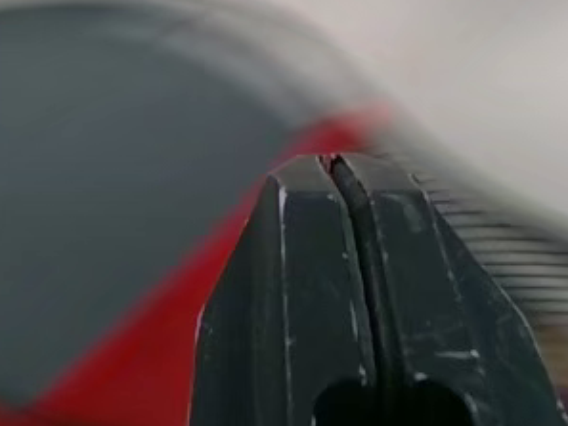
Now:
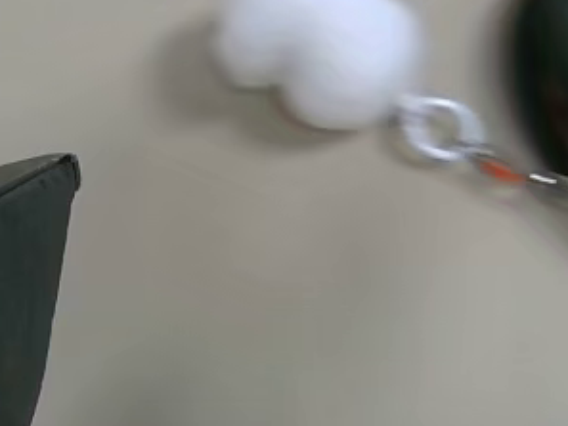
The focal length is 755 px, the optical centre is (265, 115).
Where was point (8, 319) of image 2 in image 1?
on the gripper
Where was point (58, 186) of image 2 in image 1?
on the gripper
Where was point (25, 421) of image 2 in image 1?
on the gripper
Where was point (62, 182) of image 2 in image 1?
on the gripper
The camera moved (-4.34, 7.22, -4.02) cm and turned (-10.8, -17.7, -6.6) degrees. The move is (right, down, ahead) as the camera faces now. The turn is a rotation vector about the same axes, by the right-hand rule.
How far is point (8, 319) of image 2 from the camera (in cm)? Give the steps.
Same point in image 1: it moves with the camera, so can't triangulate
Estimated depth ≈ 7.5 cm
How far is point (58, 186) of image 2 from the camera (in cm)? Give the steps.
Same point in image 1: it moves with the camera, so can't triangulate
Estimated depth ≈ 9.6 cm
